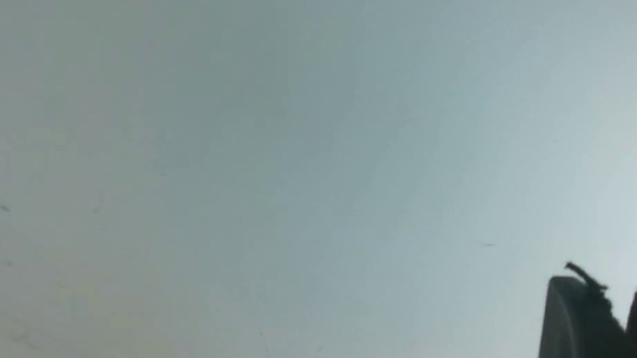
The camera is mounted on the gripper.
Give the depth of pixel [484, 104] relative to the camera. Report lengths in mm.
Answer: 763 mm.
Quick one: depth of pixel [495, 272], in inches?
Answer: 31.4 in.
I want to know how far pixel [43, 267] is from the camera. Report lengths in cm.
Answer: 68.1 cm.
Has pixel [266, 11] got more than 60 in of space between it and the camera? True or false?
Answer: False.
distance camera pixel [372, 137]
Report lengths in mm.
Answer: 739 mm.
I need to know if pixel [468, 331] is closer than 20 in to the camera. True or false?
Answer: False.
